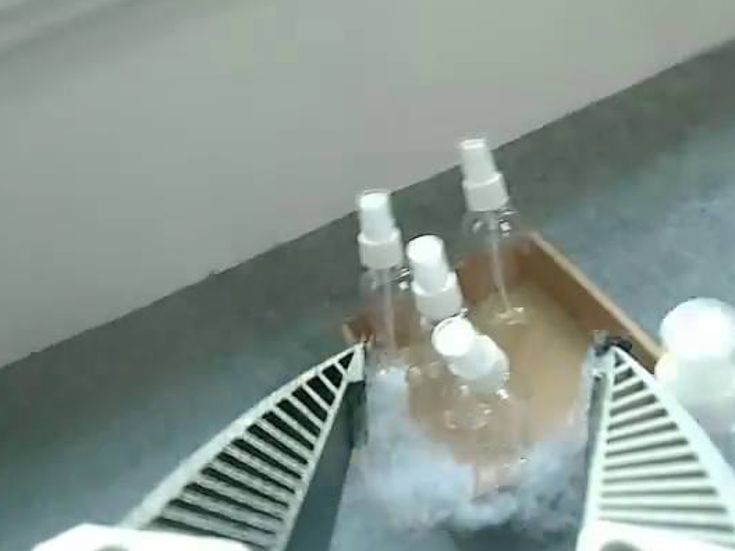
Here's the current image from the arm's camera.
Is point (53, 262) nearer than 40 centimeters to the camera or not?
No
